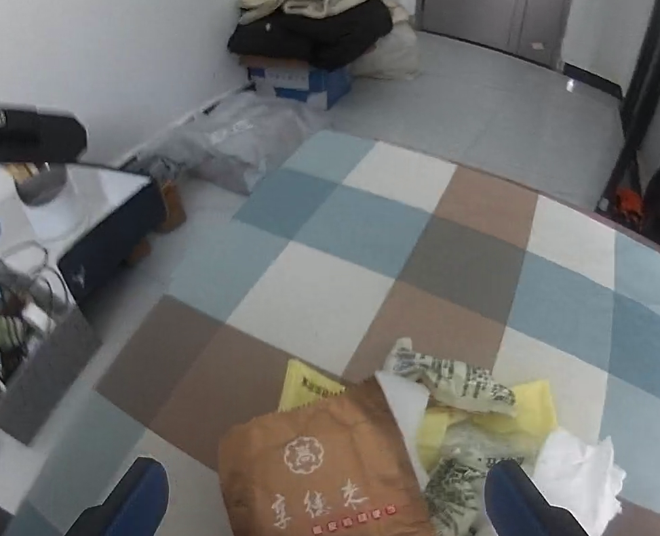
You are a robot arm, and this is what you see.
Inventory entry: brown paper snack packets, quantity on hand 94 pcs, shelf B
Now find how far the spot at [335, 528] is from the flat brown paper snack packet at [329, 503].
Around 0.8 cm, point to point.
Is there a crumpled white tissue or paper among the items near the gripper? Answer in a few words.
Yes, there is.
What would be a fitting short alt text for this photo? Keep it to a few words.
Wrappers and tissue on a checked surface
What depth does the camera see the spot at [215, 259] at?
About 23.4 cm from the camera.
depth from camera for the spot at [543, 232]
25.3 cm or so.
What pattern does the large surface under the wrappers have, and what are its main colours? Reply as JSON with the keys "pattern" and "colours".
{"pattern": "checked", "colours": ["blue", "brown", "white", "grey"]}
Does the spot at [408, 253] or the flat brown paper snack packet at [329, 503] sit farther from the camera?
The spot at [408, 253].
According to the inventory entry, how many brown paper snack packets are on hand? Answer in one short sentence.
There are 94 pcs on hand.
